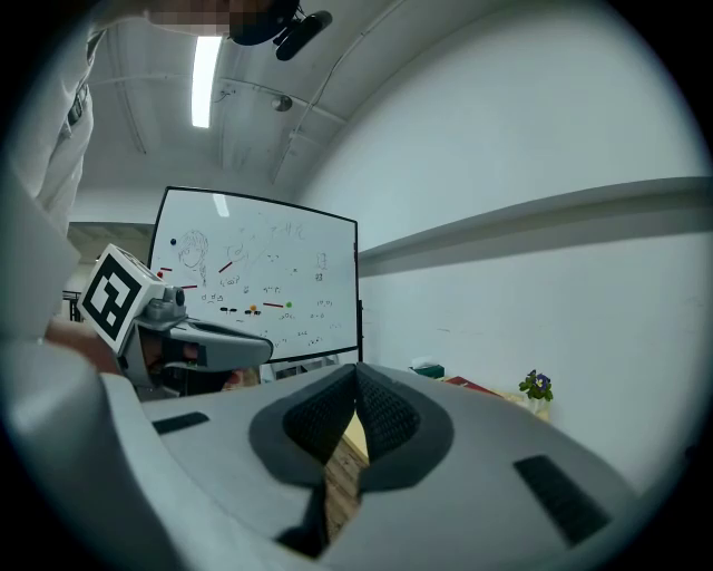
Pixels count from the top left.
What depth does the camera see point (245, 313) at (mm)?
697 mm
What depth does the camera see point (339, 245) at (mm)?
1032 mm
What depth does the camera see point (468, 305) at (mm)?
686 mm
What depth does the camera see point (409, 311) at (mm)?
946 mm
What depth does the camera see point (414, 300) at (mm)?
922 mm
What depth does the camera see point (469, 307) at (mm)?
682 mm
